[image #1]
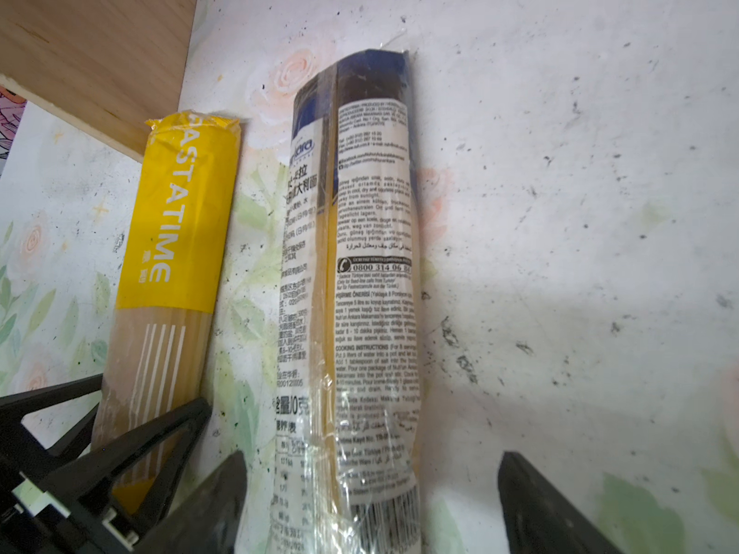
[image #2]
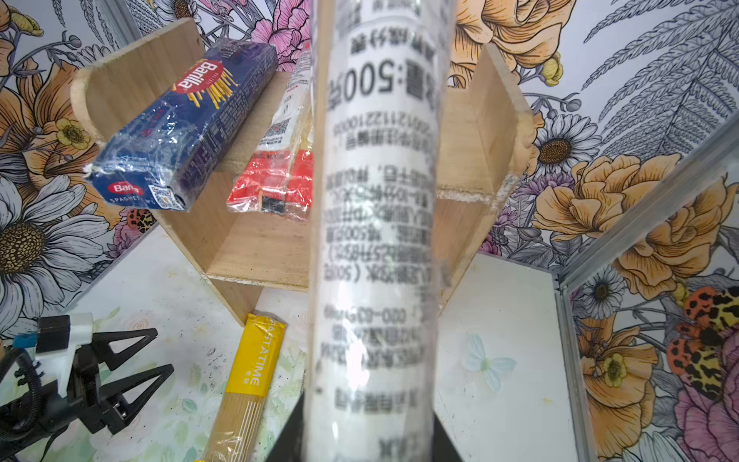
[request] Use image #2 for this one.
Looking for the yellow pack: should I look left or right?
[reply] Left
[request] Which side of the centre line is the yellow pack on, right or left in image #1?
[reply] Left
